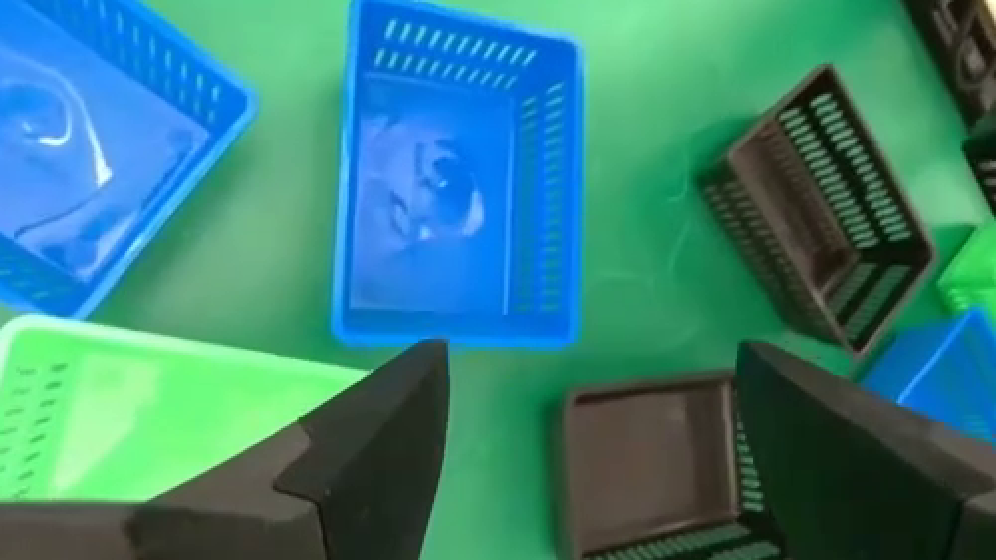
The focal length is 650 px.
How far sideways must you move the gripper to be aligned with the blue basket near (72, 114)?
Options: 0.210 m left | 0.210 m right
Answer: 0.210 m left
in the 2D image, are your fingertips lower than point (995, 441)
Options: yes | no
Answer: no
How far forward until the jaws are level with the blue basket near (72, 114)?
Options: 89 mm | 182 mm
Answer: 182 mm
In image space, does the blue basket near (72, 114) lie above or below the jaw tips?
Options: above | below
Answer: above
